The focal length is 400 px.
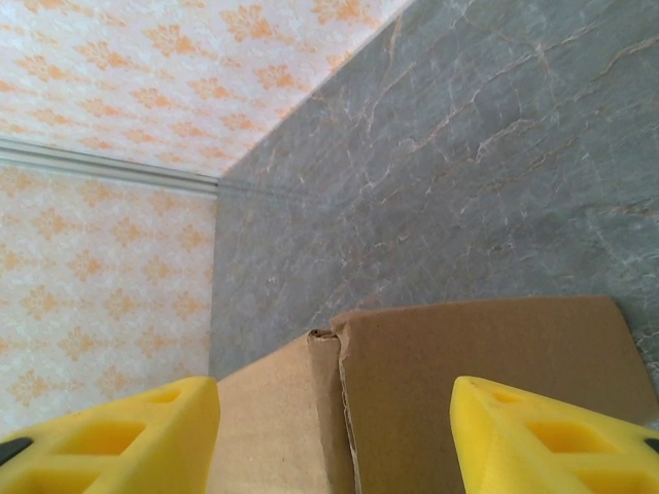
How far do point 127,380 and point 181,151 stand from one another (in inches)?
17.24

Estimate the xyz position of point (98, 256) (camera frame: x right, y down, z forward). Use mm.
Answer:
(-444, 25, 754)

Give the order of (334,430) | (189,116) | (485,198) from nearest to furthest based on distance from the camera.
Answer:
1. (334,430)
2. (485,198)
3. (189,116)

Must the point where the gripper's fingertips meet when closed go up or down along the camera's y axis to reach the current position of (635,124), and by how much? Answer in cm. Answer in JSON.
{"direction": "up", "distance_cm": 9.2}

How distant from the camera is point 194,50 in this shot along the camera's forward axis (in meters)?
0.45

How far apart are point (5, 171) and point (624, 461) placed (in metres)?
0.90

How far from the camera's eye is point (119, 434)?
72 mm

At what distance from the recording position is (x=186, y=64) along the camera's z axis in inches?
18.70

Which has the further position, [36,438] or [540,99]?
[540,99]

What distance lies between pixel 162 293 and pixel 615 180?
788mm

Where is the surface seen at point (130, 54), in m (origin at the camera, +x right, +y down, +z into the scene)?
(-0.233, -0.218, 0.457)

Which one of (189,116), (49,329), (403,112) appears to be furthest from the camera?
(49,329)

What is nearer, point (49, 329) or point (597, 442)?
point (597, 442)

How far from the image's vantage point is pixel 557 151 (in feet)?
0.72

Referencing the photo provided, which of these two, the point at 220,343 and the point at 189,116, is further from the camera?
the point at 220,343

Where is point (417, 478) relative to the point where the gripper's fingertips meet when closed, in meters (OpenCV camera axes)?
(0.021, 0.025, 0.009)

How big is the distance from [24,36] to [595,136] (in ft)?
1.80

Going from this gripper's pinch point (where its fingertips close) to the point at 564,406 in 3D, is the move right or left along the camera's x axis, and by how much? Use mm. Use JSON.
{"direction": "right", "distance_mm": 42}

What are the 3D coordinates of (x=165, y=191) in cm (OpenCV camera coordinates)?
(-35.1, -10.8, 83.6)

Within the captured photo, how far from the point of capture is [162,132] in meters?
0.65

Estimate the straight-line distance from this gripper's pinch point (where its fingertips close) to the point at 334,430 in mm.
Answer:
16

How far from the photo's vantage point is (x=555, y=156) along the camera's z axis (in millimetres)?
221

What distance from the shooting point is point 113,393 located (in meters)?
0.73

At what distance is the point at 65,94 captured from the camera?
545 millimetres

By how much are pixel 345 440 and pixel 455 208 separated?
0.21 m

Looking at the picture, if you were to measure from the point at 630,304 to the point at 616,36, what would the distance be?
0.13 m

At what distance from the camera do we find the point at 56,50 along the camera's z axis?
453 mm
